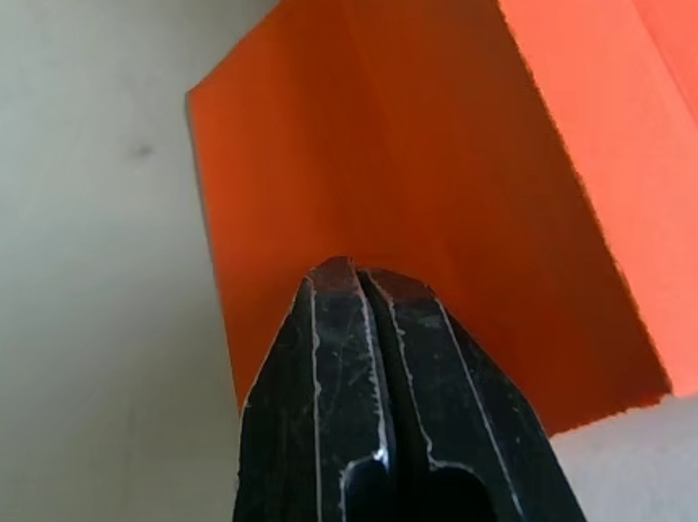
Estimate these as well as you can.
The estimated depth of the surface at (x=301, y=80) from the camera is 12.2 centimetres.
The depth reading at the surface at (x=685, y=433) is 11.2 centimetres.
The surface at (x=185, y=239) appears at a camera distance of 11.4 centimetres.
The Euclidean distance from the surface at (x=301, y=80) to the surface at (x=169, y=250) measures 4.2 centimetres.
